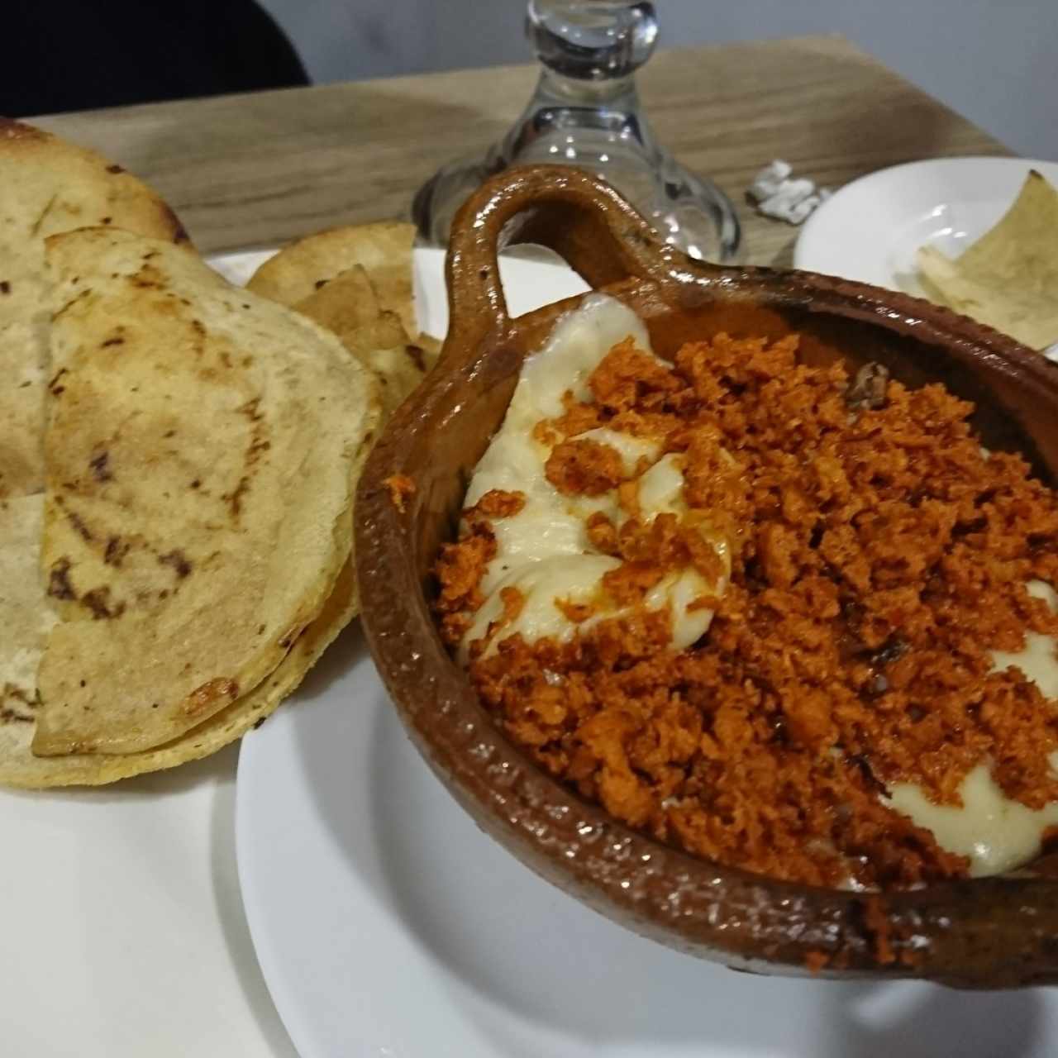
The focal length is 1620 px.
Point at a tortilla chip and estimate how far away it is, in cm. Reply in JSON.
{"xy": [185, 491], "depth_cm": 42.4}
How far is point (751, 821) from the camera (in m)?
0.33
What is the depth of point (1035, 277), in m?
0.57
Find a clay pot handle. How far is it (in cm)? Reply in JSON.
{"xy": [549, 225], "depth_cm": 42.6}
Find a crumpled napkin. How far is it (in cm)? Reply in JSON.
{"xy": [785, 193], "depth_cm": 65.4}
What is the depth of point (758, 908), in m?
0.32
